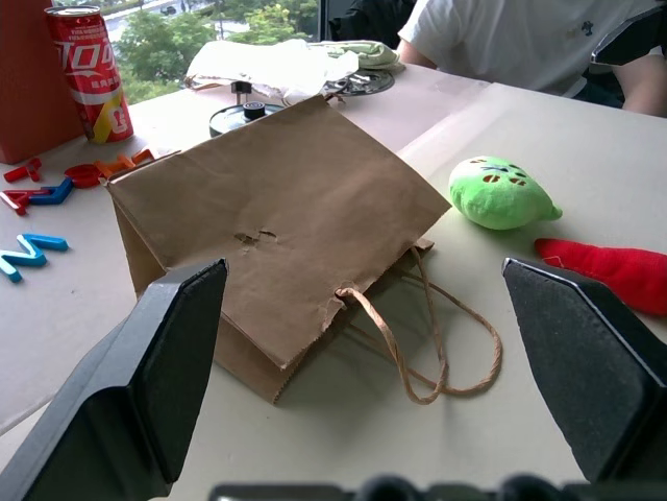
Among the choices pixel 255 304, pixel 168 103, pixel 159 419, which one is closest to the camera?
pixel 159 419

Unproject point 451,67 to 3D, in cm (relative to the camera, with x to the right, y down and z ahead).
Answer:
(25.9, -41.1, 88.3)

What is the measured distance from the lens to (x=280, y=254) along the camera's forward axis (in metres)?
0.246

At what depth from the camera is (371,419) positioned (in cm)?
23.7

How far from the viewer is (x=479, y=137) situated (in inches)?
21.10

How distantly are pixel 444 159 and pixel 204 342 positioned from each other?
0.447 m

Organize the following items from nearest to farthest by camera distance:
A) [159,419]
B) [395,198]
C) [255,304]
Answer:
1. [159,419]
2. [255,304]
3. [395,198]

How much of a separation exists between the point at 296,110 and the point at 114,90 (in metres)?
0.257

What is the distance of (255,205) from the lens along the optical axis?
26.1 centimetres

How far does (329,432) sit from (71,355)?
16.9 cm

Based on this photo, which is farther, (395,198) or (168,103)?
(168,103)

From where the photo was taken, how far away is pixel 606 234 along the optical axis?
377 millimetres

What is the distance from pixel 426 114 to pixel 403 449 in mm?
493

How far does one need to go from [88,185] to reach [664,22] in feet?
1.634

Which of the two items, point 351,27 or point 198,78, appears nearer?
point 198,78

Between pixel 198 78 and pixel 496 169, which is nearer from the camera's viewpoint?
pixel 496 169

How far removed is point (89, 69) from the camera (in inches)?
16.34

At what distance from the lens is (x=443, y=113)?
1.970ft

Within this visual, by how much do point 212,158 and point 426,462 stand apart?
0.218m

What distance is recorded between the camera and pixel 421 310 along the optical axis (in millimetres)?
301

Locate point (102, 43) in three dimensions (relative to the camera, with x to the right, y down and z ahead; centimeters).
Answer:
(-23.5, -21.9, 41.5)

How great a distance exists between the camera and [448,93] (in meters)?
0.681

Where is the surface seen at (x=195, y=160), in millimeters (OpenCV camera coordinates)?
(-85, -60, 254)
